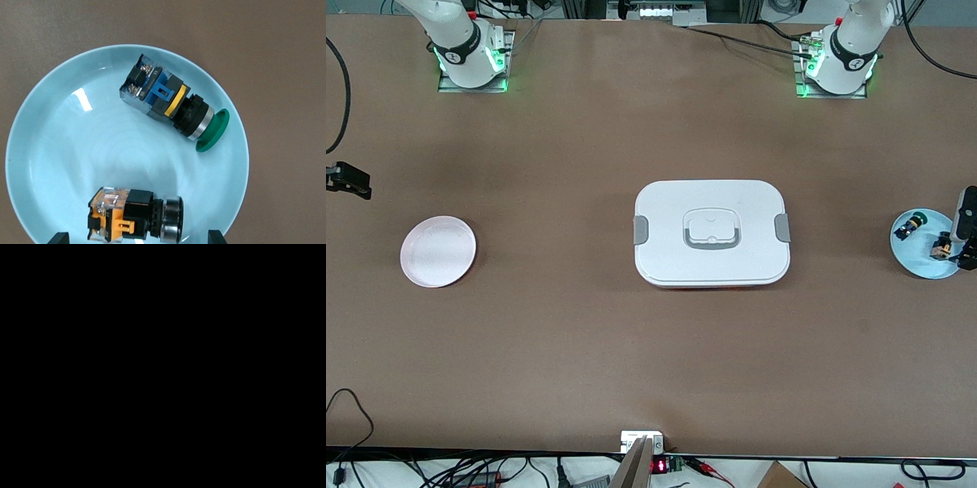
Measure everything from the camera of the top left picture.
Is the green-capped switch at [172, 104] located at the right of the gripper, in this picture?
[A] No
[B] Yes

B

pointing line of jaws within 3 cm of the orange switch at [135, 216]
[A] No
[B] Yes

B

